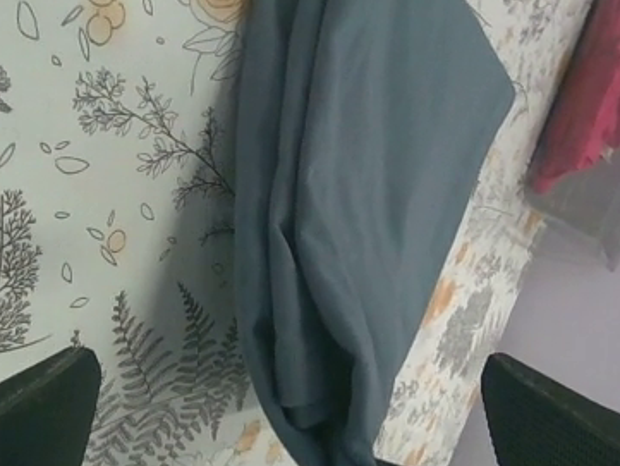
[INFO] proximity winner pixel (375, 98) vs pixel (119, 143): pixel (119, 143)
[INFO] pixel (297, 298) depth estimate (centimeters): 22.2
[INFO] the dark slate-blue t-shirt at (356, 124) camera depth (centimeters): 25.3
